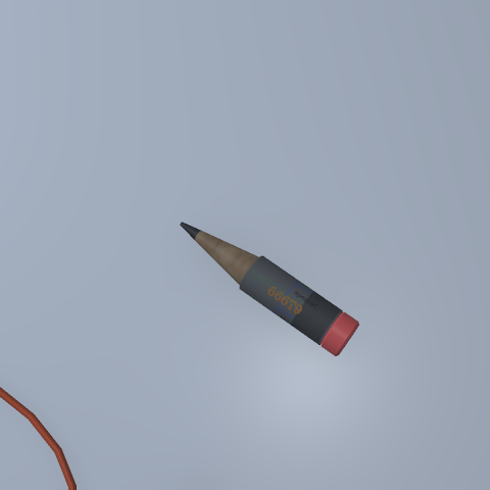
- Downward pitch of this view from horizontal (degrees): 75 deg
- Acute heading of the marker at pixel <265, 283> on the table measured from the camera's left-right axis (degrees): 36 deg
